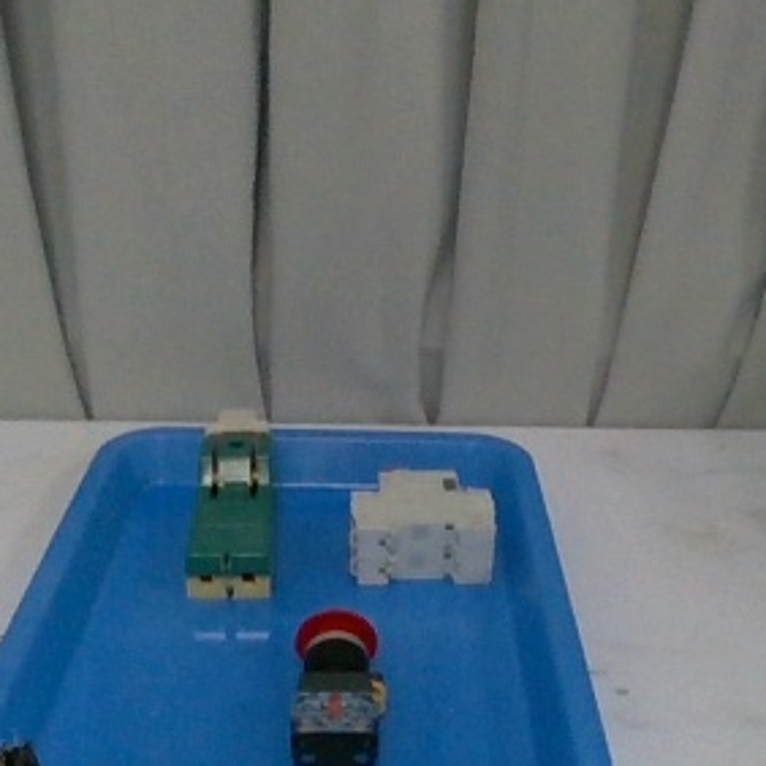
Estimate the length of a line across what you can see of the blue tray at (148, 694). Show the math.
Physical size ≈ 26.9 cm
Edge pixels: (9, 625), (576, 635)
Size in the image = sqrt((576 - 9)^2 + (635 - 625)^2) = 567 px
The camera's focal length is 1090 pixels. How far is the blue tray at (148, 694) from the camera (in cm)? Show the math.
Distance from the camera = focal length * physical size / size in the image = 1090 * 26.9 / 567 = 51.7 cm
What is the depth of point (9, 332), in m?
0.72
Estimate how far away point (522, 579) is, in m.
0.58
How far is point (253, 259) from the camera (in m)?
0.70
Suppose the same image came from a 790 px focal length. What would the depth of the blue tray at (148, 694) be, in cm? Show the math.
Distance from the camera = focal length * physical size / size in the image = 790 * 26.9 / 567 = 37.5 cm
